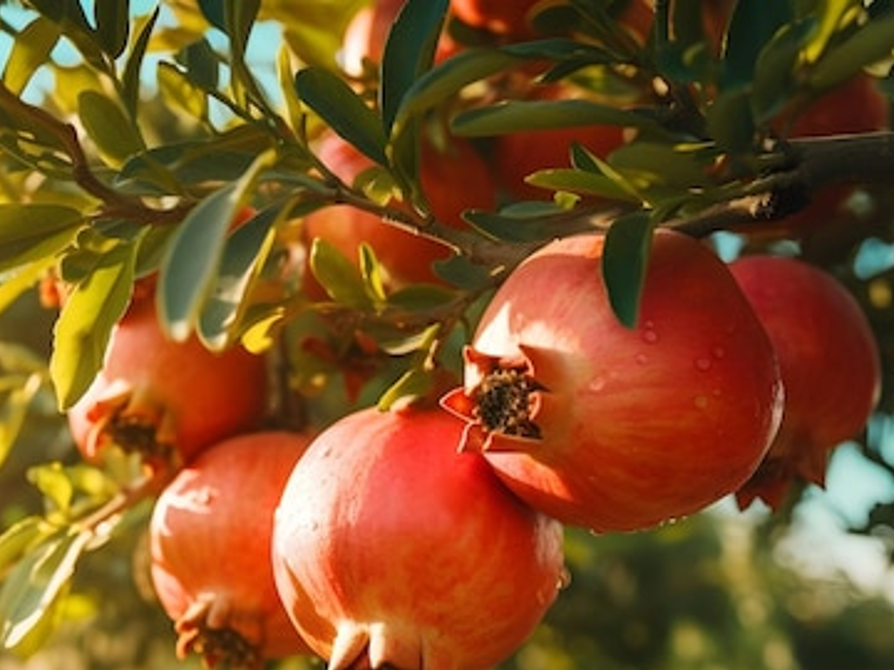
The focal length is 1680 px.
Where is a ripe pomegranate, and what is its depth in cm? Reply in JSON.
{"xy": [619, 385], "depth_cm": 44.6}
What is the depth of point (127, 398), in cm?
56.8
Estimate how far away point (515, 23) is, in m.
0.60
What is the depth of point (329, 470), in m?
0.48
